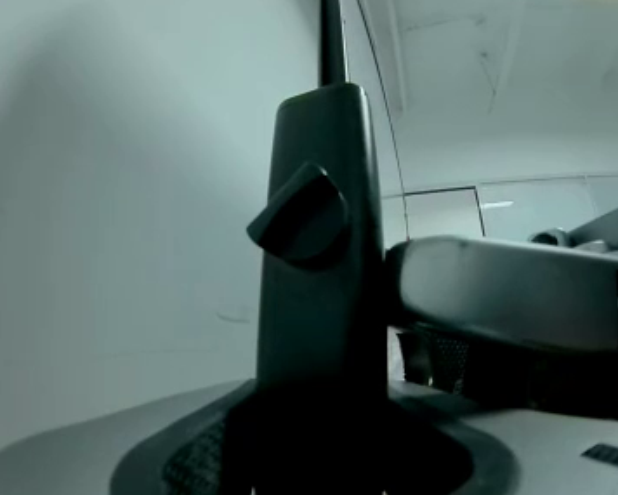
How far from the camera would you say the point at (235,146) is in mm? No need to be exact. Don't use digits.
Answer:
Five hundred eighty millimetres.
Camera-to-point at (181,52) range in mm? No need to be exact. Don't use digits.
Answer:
Four hundred thirty-five millimetres.
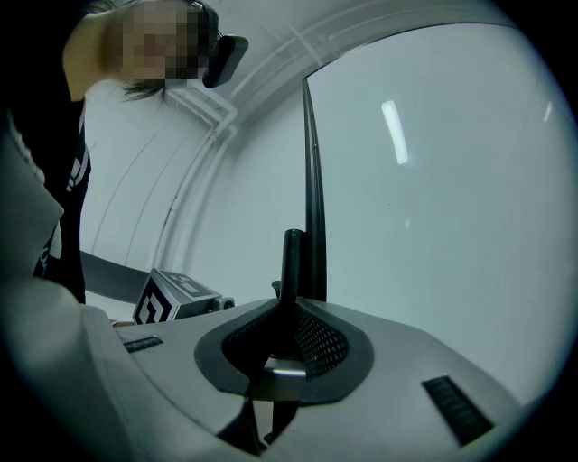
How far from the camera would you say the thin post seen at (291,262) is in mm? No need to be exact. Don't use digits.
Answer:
One hundred thirteen millimetres.
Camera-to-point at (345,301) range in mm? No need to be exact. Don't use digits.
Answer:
Three hundred eighty-six millimetres.
